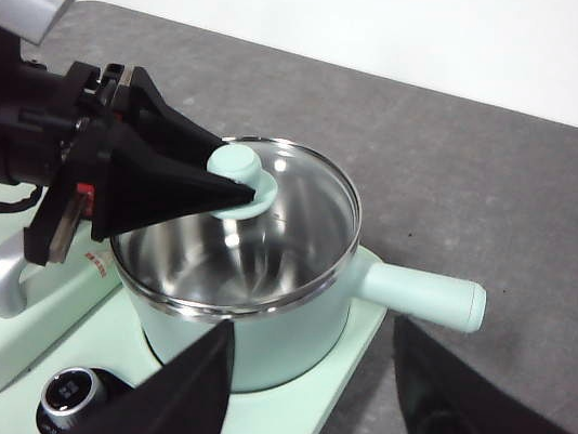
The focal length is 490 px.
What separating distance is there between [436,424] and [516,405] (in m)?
0.016

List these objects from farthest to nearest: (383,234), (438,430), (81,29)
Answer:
(81,29) → (383,234) → (438,430)

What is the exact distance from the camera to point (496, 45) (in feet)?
2.082

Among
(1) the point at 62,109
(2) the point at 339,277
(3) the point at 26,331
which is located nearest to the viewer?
(1) the point at 62,109

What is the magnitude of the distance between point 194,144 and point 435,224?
0.956 ft

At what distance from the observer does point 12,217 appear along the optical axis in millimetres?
400

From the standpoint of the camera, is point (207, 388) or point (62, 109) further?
point (62, 109)

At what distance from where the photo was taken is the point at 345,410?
0.367 m

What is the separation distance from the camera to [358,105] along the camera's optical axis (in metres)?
0.686

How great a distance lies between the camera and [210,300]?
352mm

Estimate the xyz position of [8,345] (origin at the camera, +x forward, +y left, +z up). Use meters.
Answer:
(0.319, 0.177, -0.082)

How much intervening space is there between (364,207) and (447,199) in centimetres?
9.4

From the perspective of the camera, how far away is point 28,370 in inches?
13.18

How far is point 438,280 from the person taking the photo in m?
0.301

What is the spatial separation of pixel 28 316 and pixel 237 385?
0.145 meters

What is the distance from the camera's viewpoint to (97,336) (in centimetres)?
35.4

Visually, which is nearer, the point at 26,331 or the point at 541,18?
the point at 26,331

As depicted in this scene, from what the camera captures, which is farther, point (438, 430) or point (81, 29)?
point (81, 29)

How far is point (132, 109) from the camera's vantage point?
0.969 ft

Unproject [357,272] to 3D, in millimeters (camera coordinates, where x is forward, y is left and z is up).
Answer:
(308, -44, -35)

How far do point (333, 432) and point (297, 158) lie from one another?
0.658 feet

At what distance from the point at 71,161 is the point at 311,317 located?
0.153m

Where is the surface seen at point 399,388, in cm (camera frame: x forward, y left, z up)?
(11.3, -2.6, -4.0)
